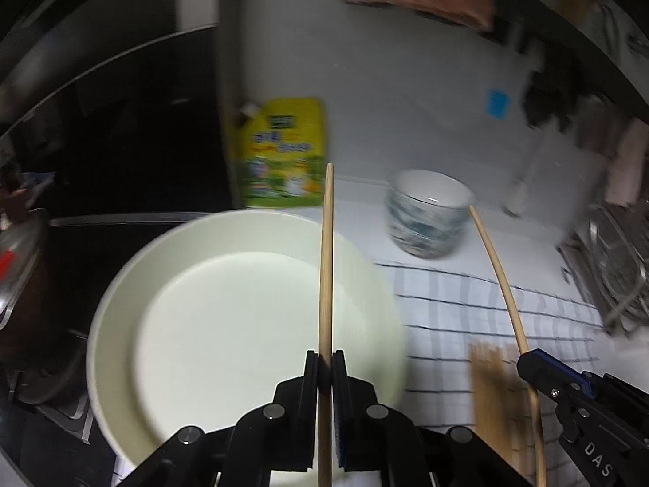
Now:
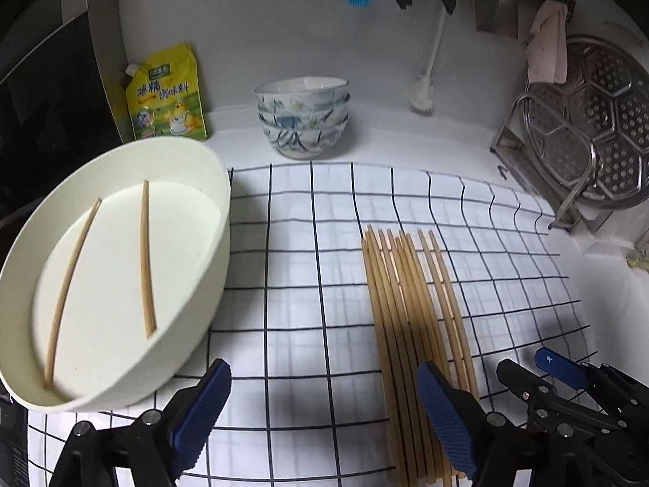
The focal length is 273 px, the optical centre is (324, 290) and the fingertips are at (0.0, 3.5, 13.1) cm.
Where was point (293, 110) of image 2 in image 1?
[433, 221]
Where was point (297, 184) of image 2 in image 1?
[421, 290]
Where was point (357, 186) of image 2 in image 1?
[465, 297]
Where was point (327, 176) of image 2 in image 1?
[444, 286]
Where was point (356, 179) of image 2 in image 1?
[465, 290]
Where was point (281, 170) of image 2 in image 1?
[408, 272]
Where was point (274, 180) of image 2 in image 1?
[402, 282]
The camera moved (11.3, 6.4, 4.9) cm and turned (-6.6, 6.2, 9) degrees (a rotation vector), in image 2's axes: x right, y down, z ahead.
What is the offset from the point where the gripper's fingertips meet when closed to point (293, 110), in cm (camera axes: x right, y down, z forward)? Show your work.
Same point in image 1: (433, 221)
Lens distortion: too large to triangulate
Depth by eye ≈ 25.4 cm
Right of the camera ≈ -3.5 cm
Down from the camera ≈ -20.1 cm
From the fingertips = (right, down, depth) − fingertips = (-3.5, -20.1, 25.4) − (0.0, 3.5, 13.1) = (-3.5, -23.6, 12.3) cm
Would closing now pinch that exact spot? no
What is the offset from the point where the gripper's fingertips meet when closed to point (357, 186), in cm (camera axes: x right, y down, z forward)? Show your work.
Same point in image 1: (465, 297)
Lens distortion: too large to triangulate
Depth by eye ≈ 29.8 cm
Right of the camera ≈ 3.8 cm
Down from the camera ≈ -12.1 cm
From the fingertips = (right, down, depth) − fingertips = (3.8, -12.1, 29.8) − (0.0, 3.5, 13.1) = (3.8, -15.6, 16.7) cm
Would closing now pinch that exact spot? no
